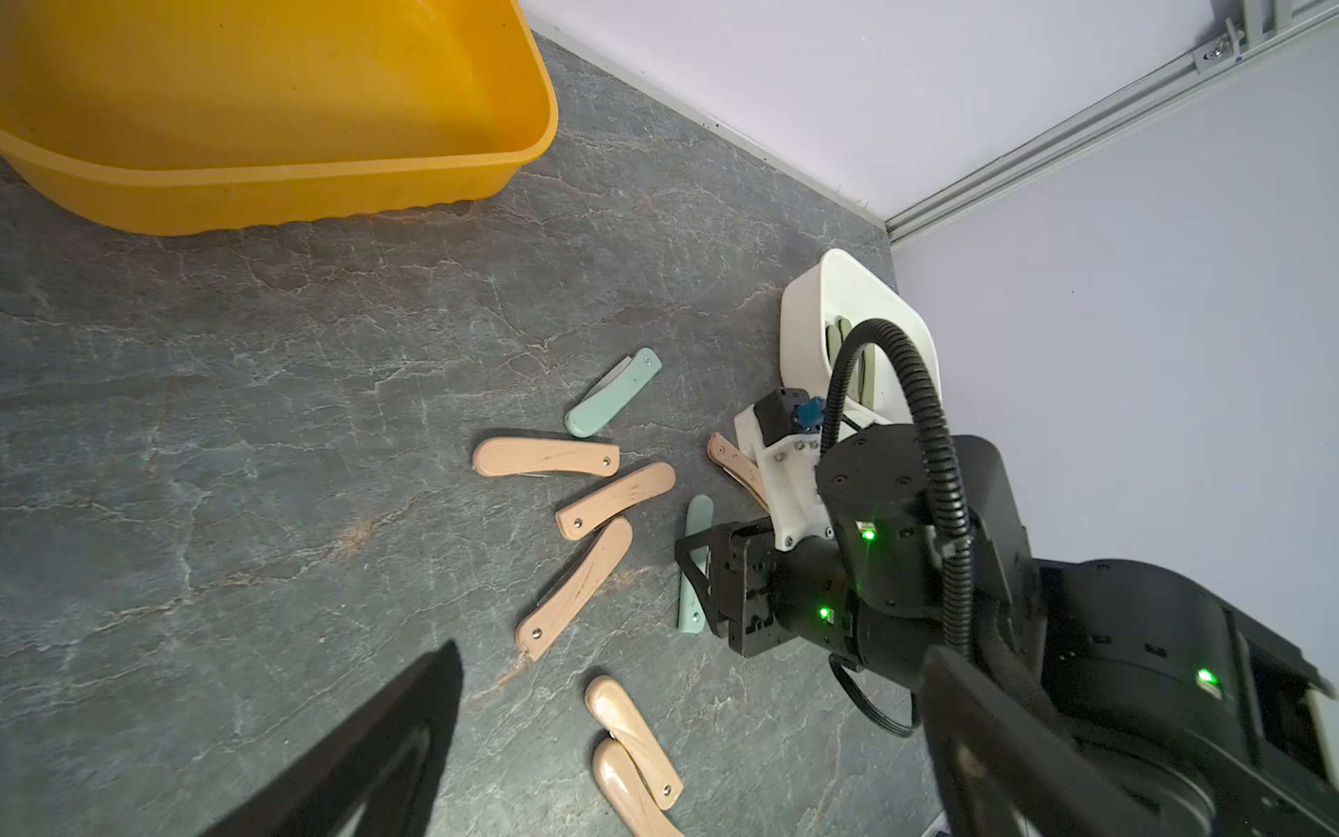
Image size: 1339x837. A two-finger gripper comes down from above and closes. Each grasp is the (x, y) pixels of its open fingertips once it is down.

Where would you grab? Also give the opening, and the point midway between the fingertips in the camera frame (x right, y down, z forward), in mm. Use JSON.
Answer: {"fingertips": [[547, 425], [548, 495]], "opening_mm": 44, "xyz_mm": [-84, 30, 313]}

